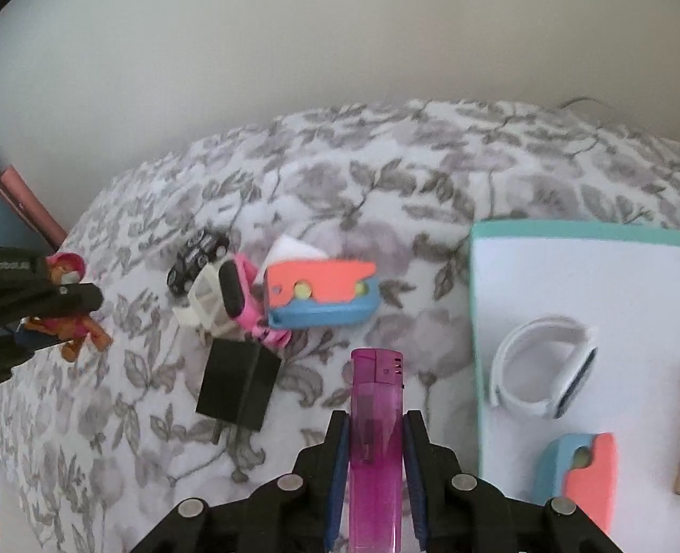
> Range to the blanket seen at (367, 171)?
That's 0.303 metres.
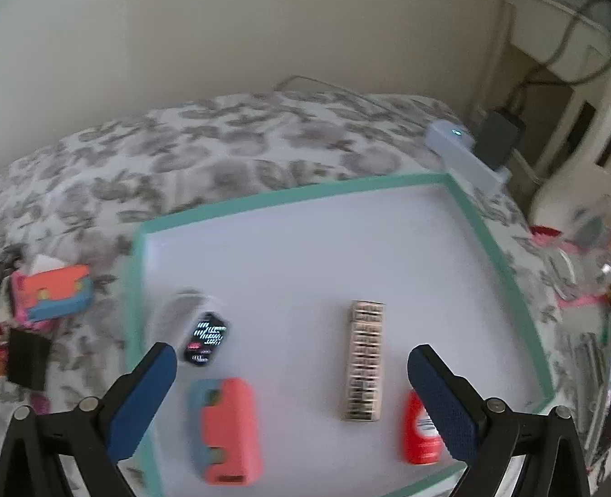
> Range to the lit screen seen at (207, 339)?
That's 0.161 metres.
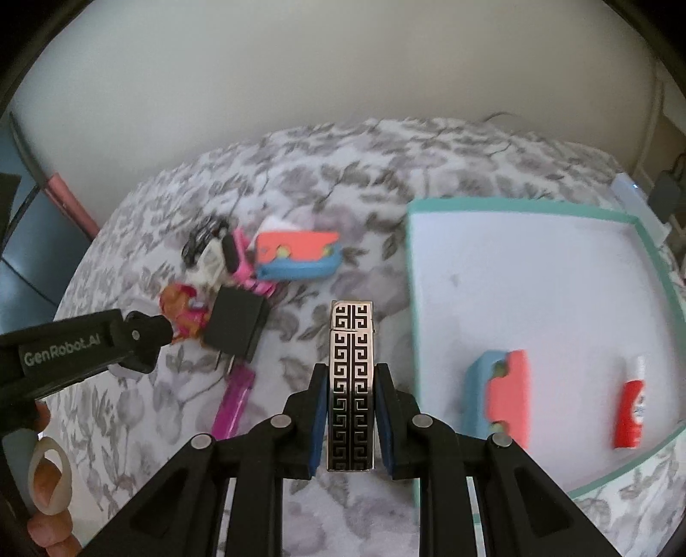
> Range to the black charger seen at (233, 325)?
That's 0.184 metres.
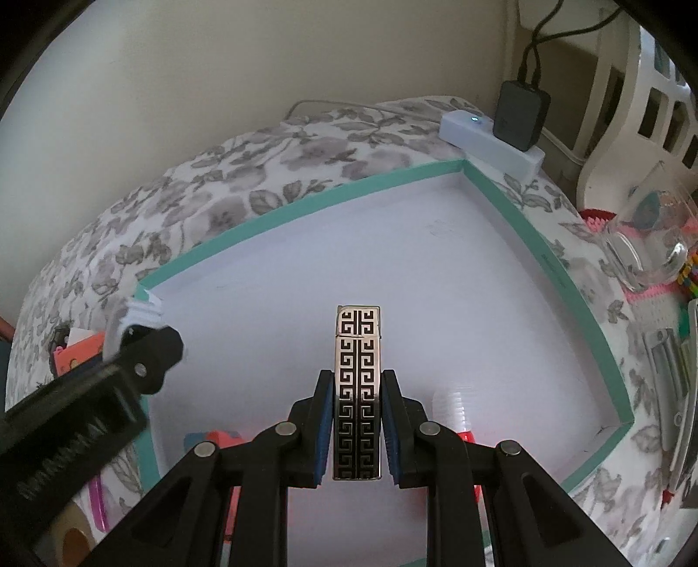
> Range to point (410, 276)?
That's 0.171 metres.
